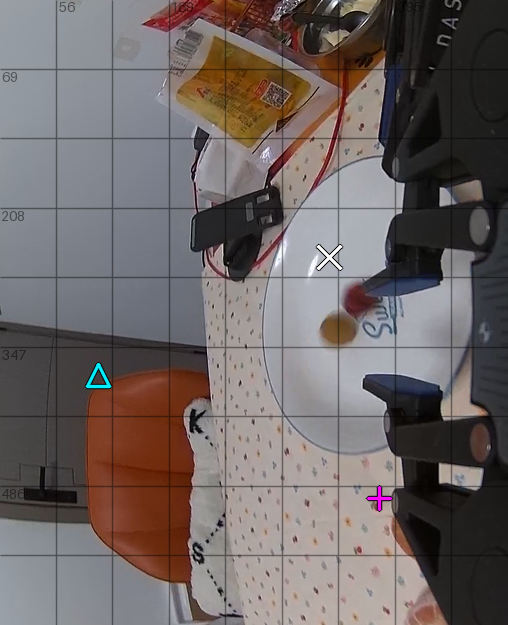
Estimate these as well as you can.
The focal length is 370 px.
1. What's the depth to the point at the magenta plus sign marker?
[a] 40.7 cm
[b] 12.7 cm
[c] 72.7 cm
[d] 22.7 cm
d
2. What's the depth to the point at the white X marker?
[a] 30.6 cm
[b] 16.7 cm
a
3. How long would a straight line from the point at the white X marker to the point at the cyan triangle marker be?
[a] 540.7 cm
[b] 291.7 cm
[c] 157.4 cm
c
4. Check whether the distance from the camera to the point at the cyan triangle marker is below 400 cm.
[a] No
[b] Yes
b
